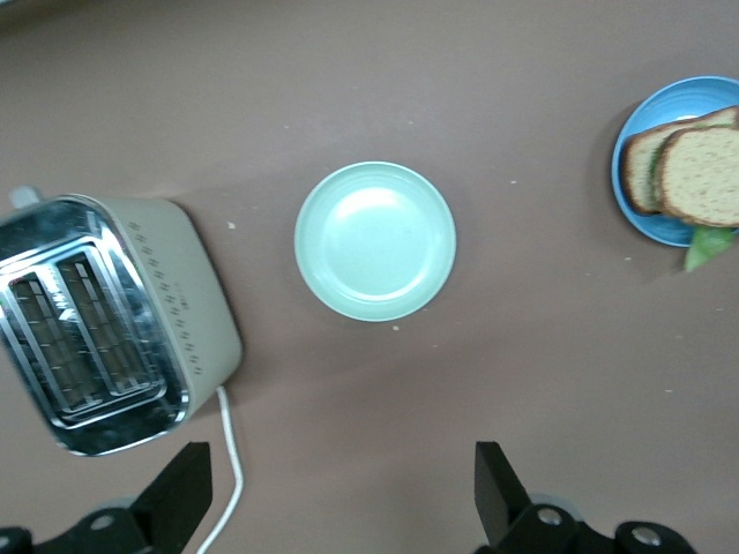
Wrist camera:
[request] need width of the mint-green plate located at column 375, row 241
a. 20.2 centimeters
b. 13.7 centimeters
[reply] a. 20.2 centimeters
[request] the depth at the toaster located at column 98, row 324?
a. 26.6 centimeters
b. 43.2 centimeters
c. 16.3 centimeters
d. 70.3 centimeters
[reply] b. 43.2 centimeters
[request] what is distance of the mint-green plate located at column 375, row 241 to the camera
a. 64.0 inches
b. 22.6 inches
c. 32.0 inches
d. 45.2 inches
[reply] b. 22.6 inches
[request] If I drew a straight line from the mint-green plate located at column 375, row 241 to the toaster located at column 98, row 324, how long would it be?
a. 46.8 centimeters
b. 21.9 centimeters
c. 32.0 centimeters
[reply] c. 32.0 centimeters
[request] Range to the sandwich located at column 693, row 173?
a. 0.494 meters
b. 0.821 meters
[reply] a. 0.494 meters
